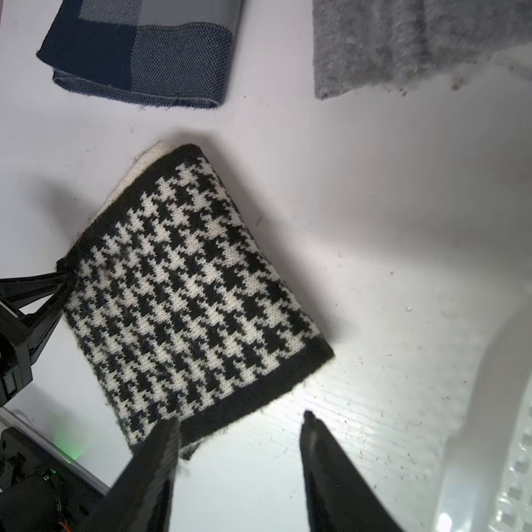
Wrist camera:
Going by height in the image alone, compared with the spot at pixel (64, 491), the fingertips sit higher.
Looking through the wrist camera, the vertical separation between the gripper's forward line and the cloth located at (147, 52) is 0.129 m up.
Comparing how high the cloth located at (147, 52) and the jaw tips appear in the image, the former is higher.
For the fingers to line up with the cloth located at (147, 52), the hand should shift 0.085 m to the left.
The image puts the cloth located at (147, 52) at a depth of 0.280 m.
